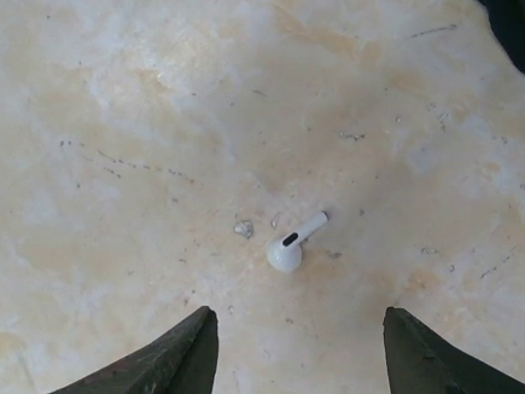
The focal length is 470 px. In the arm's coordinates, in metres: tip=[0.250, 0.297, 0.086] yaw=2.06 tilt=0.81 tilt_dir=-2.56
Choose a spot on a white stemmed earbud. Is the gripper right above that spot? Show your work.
White stemmed earbud: at (285, 253)
Going straight down, the gripper lands at: (319, 284)
Offset right in the picture ~ -0.016 m
Offset up in the picture ~ 0.014 m
Picture right, in the arm's axes = (cos(yaw), sin(yaw)) = (cos(2.06), sin(2.06)) = (-0.470, 0.883)
Picture up, in the arm's axes = (-sin(yaw), cos(yaw)) = (-0.883, -0.470)
Move = offset right * picture right + offset up * picture up = -0.016 * (-0.470, 0.883) + 0.014 * (-0.883, -0.470) = (-0.005, -0.021) m
Target = tip + move = (0.250, 0.297) + (-0.005, -0.021) = (0.245, 0.276) m
Length of the move = sqrt((-0.005)**2 + (-0.021)**2) = 0.022 m
Lined up (within 0.02 m)? 0.022 >= 0.02, so no
